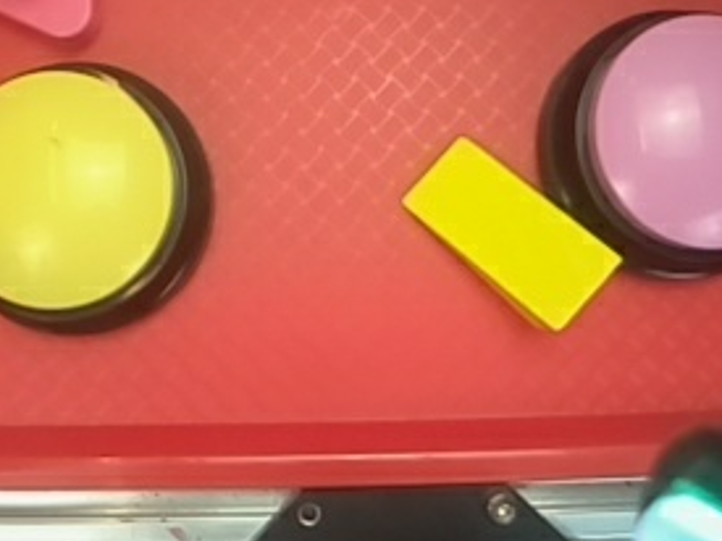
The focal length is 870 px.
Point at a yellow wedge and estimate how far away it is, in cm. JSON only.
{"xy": [510, 232], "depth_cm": 26.9}
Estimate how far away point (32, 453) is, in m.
0.270
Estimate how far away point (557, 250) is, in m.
0.263
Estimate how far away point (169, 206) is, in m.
0.253
